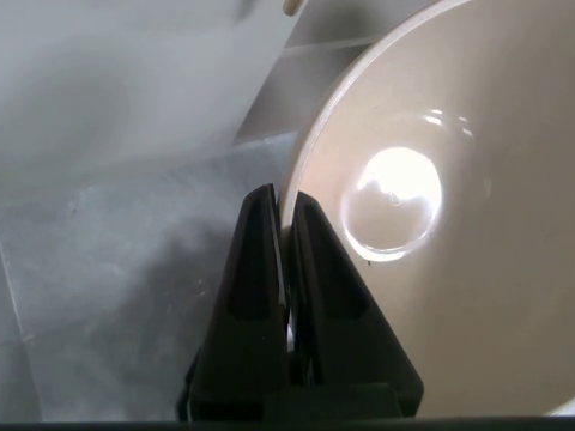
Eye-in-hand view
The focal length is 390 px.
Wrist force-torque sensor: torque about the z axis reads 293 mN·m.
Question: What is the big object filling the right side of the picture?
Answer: It looks like a shiny beige bowl.

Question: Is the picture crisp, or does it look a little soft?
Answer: A little soft and blurry

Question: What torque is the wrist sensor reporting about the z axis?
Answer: The wrist sensor reports a torque of 293 mN·m about the z axis.

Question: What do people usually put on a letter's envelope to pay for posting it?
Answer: A postage stamp

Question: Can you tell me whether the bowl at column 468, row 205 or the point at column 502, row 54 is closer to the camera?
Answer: The point at column 502, row 54.

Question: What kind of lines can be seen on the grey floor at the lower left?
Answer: Thin, straight seams like tile joints

